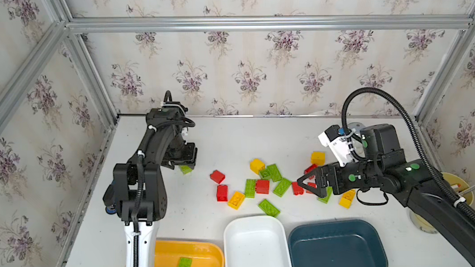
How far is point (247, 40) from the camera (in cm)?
109.0
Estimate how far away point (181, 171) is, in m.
1.064
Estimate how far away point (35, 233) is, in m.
0.846
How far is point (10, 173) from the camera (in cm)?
77.2
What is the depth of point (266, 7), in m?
1.005
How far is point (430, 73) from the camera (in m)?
1.158
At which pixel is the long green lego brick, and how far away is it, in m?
(184, 264), 0.867 m
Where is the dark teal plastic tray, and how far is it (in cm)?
(331, 253), 91.6 cm
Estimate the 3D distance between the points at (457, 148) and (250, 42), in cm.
78.2
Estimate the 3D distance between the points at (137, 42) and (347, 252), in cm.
93.3
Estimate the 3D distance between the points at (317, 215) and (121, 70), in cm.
83.3
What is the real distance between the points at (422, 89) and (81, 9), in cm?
119.5
